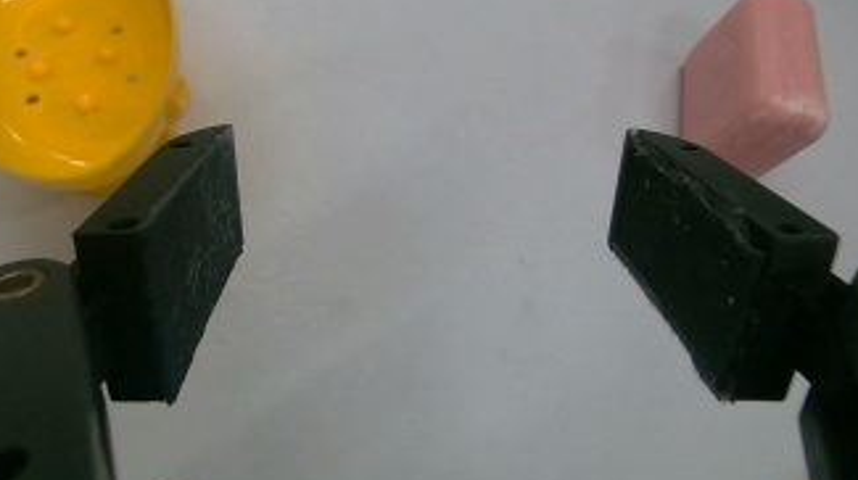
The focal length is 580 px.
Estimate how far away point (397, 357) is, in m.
0.188
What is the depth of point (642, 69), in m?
0.279
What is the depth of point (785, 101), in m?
0.206
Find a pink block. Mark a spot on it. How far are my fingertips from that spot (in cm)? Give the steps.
Where the fingertips would meet: pixel (416, 154), depth: about 10.8 cm
Pink block: pixel (756, 98), depth: about 21.0 cm
Ahead = object depth - fingertip depth = 21.0 - 10.8 = 10.2 cm
Right of the fingertips: about 13.0 cm
Down from the fingertips: about -2.5 cm
Straight-line distance = sqrt(ahead^2 + right^2 + down^2) = sqrt(10.2^2 + 13.0^2 + (-2.5)^2) = 16.7 cm
